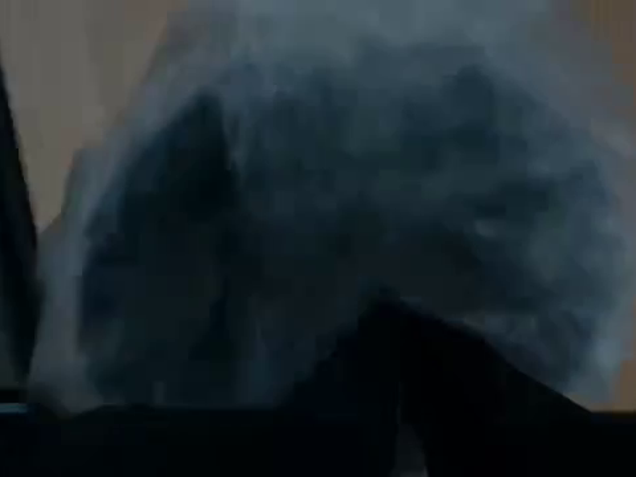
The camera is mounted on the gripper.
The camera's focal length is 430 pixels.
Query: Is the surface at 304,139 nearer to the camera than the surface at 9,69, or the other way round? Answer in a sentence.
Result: The surface at 304,139 is in front.
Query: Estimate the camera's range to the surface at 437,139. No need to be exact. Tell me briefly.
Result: Looks like 12 centimetres.
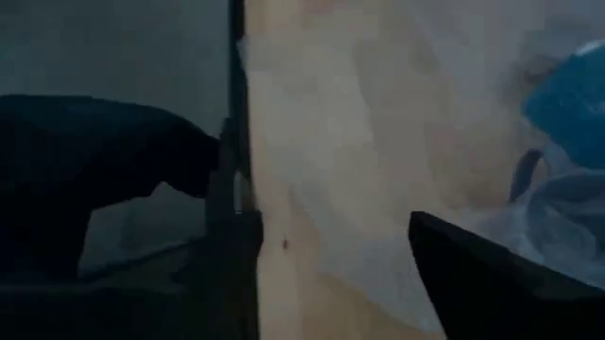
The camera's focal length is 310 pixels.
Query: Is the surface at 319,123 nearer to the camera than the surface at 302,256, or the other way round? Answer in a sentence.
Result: The surface at 302,256 is in front.
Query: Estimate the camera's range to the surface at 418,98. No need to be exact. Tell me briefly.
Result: Looks like 32 centimetres.
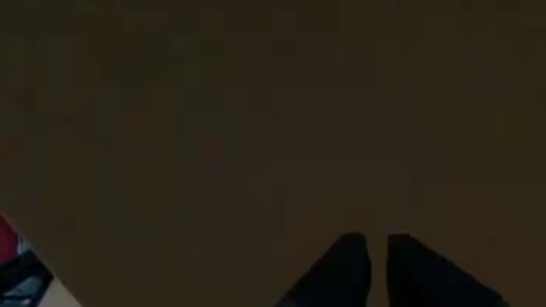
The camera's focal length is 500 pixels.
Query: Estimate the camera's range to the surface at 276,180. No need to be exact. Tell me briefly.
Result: Looks like 14 centimetres.
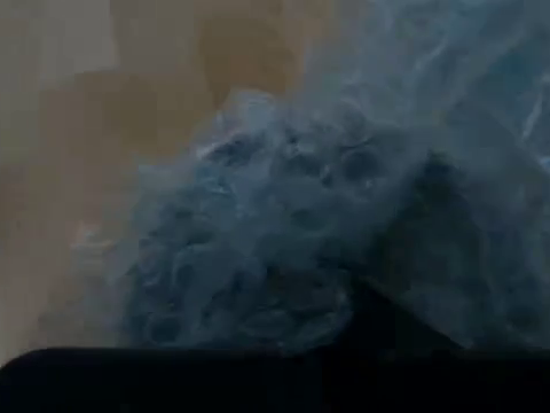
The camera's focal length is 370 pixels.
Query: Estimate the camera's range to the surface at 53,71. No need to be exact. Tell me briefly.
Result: Looks like 19 centimetres.
